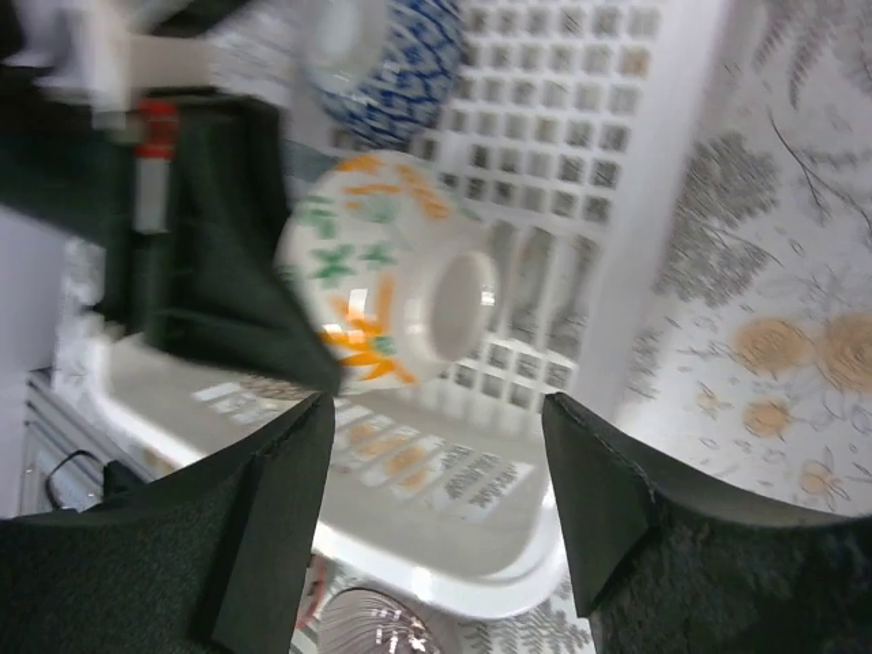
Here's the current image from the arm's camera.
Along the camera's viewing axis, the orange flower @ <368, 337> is 22 cm out.
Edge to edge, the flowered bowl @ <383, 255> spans 9 cm.
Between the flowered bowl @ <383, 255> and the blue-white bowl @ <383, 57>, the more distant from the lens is the blue-white bowl.
